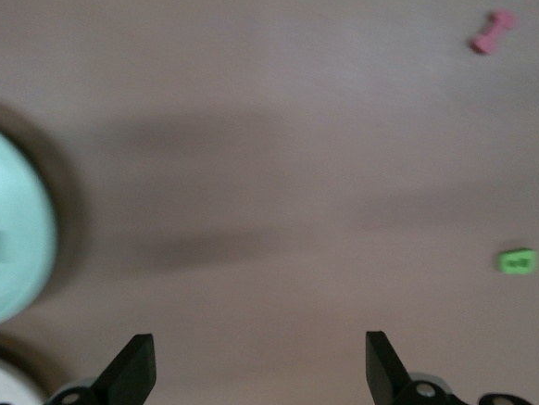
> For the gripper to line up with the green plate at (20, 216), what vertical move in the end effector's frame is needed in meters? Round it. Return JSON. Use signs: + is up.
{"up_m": 0.04}
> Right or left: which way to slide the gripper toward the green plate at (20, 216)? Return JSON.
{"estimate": "left"}
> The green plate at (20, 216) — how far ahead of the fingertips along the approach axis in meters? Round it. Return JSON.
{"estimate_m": 0.14}
